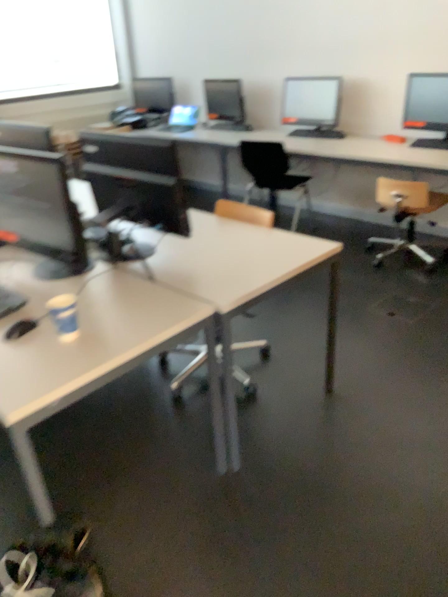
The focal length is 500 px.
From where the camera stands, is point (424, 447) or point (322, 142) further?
point (322, 142)

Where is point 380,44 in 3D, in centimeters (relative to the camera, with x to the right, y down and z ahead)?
(122, -192, 390)

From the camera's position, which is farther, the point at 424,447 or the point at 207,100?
the point at 207,100

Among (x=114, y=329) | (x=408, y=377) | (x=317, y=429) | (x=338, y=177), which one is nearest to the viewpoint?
(x=114, y=329)

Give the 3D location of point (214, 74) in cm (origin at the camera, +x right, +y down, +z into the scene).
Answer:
(-8, -214, 495)

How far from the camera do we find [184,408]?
7.60 ft

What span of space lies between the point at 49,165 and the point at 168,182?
1.44 ft

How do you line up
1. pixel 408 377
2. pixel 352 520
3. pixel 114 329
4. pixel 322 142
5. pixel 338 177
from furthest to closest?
1. pixel 338 177
2. pixel 322 142
3. pixel 408 377
4. pixel 352 520
5. pixel 114 329

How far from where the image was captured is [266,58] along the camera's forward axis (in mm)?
4609

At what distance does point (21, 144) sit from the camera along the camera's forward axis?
192 cm

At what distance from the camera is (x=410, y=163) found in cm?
343

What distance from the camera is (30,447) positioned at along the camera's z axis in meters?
1.57

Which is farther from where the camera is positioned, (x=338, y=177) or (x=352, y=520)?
(x=338, y=177)

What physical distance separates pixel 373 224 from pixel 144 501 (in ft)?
10.8

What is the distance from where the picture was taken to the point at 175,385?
2.41 m

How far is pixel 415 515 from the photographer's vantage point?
1.73m

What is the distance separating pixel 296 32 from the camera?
14.2ft

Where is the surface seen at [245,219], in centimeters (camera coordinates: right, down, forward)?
(11, -35, 245)

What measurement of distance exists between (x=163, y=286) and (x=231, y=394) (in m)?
0.47

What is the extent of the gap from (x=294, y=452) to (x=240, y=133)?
3.43 meters

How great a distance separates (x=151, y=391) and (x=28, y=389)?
1.19 meters

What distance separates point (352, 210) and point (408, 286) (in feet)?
4.76

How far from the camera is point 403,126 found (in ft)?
12.7
